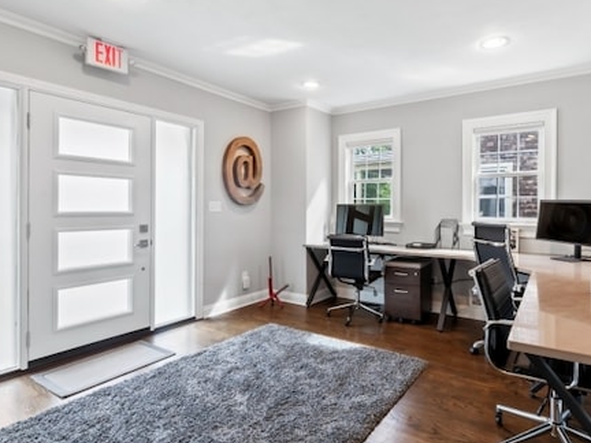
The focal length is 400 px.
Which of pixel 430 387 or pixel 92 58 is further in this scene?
pixel 92 58

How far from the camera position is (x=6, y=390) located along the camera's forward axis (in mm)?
2814

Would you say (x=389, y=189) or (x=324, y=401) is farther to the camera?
(x=389, y=189)

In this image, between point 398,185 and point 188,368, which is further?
point 398,185

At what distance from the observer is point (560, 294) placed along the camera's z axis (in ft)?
6.62

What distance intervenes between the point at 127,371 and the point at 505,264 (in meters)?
2.87

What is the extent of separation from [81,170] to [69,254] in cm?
67

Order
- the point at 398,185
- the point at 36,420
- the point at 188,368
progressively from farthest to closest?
the point at 398,185
the point at 188,368
the point at 36,420

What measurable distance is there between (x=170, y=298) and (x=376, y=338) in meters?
2.06

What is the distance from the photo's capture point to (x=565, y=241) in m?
3.06

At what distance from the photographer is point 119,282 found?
11.9 ft

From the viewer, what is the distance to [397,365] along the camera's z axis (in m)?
2.94

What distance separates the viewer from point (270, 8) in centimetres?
264

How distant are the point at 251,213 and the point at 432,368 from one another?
108 inches

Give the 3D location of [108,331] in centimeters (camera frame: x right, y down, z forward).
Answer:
(-156, 92, 356)

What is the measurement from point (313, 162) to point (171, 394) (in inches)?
120

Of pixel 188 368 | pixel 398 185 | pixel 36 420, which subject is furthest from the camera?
pixel 398 185

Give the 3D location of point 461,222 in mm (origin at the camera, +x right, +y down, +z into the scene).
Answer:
(1793, 6, 4132)

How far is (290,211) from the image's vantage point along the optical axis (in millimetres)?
4918

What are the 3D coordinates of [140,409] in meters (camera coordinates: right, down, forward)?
(-0.90, 1.11, 2.49)

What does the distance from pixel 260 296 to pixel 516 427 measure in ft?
10.8

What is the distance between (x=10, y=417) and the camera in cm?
248

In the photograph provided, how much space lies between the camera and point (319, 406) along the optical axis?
243cm
